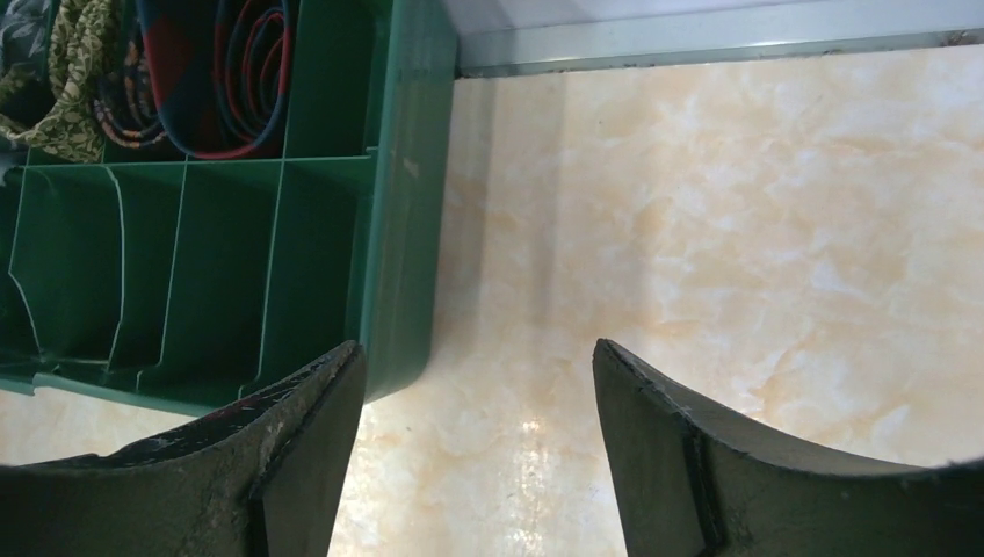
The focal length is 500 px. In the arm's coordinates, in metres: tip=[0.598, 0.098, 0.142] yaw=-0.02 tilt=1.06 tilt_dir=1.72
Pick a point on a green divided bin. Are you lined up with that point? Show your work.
Green divided bin: pixel (400, 209)
Spot straight below the gripper: (547, 358)
Offset right in the image ~ -0.049 m
Offset up in the image ~ 0.062 m
Image right, in the arm's axes = (cos(yaw), sin(yaw)) = (cos(-0.02), sin(-0.02)) = (1.000, -0.020)
Image up, in the arm's axes = (-sin(yaw), cos(yaw)) = (0.020, 1.000)
Move = offset right * image right + offset up * image up = -0.049 * (1.000, -0.020) + 0.062 * (0.020, 1.000) = (-0.048, 0.063) m
Goal = tip + move = (0.598, 0.098) + (-0.048, 0.063) = (0.550, 0.161) m
Length of the move = sqrt((-0.048)**2 + 0.063**2) = 0.079 m
Lined up (within 0.02 m)? 0.079 >= 0.02, so no
